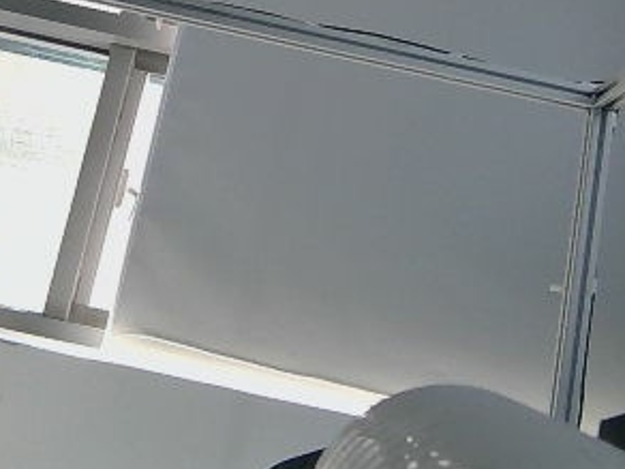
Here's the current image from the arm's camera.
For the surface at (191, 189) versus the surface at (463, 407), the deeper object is the surface at (191, 189).
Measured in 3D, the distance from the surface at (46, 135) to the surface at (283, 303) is 83 cm.
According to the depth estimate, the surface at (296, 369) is 250 cm from the camera.
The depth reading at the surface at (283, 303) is 252 cm.
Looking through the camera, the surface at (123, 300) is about 248 cm away.
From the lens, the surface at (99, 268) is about 267 cm away.
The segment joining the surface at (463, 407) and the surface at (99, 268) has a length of 253 cm.
